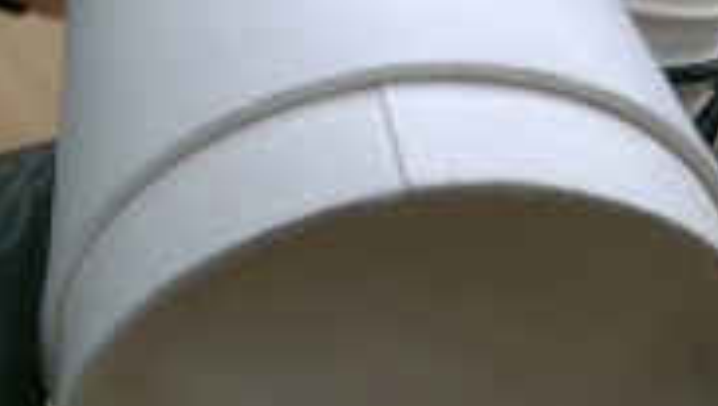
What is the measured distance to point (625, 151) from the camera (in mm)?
69

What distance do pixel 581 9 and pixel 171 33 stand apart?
3.7cm

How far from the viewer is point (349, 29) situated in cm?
6.9

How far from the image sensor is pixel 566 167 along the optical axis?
0.207 feet

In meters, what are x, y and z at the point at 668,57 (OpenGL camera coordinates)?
(0.094, 0.045, -0.270)

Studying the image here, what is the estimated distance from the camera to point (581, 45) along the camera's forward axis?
7.4 centimetres

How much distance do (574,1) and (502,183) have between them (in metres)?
0.03

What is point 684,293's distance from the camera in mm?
78

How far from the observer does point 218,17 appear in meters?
0.07

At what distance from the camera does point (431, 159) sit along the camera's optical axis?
0.197ft

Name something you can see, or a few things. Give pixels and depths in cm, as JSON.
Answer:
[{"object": "cup", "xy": [380, 171], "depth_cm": 6.0}]

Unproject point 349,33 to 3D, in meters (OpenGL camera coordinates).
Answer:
(-0.001, 0.014, -0.068)

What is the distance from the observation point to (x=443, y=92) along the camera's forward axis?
66 mm
